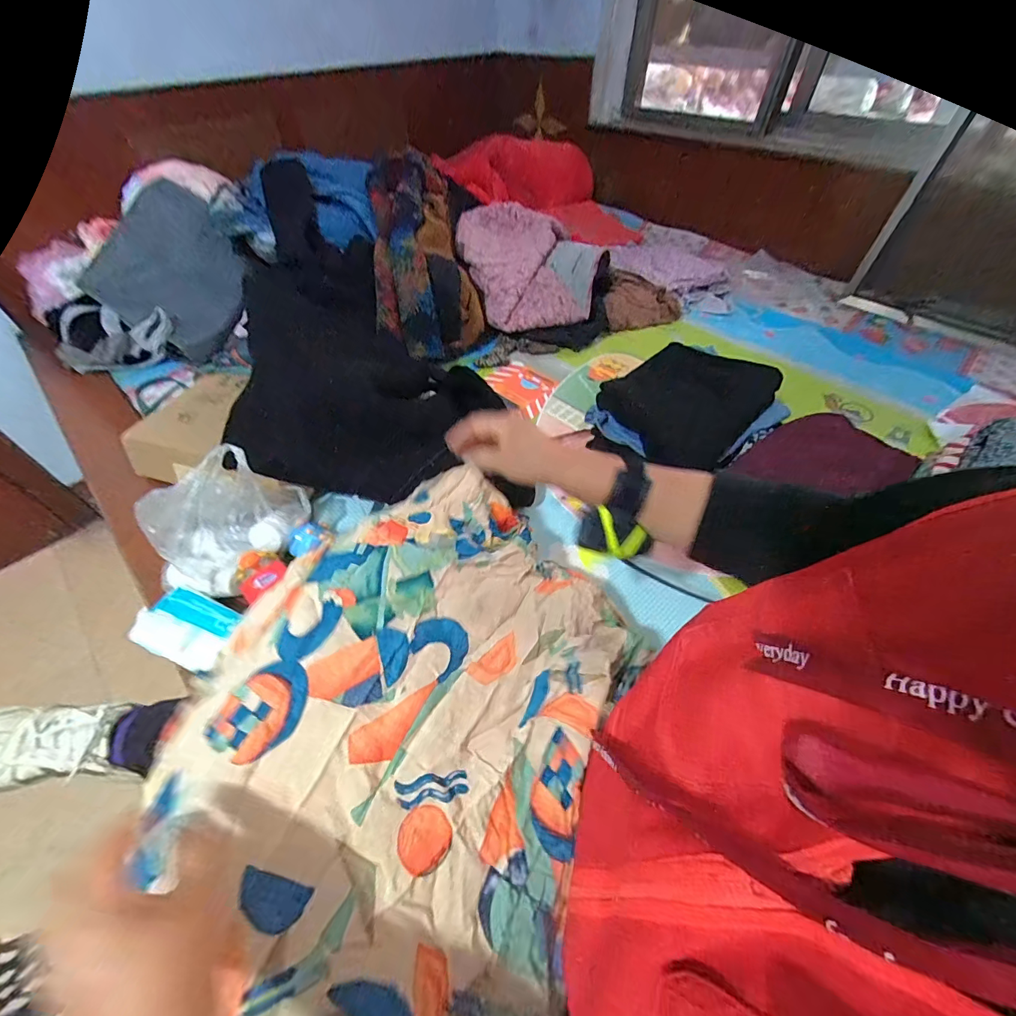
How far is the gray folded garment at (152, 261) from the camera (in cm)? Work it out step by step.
Opposite edges: (111, 231), (241, 317)
True span ≈ 45.7 cm
Span in the image = sqrt((241 - 111)^2 + (317 - 231)^2) = 156 px
Focal length ≈ 430 px
Distance from the camera = focal length * true span / span in the image = 430 * 45.7 / 156 = 126.0 cm
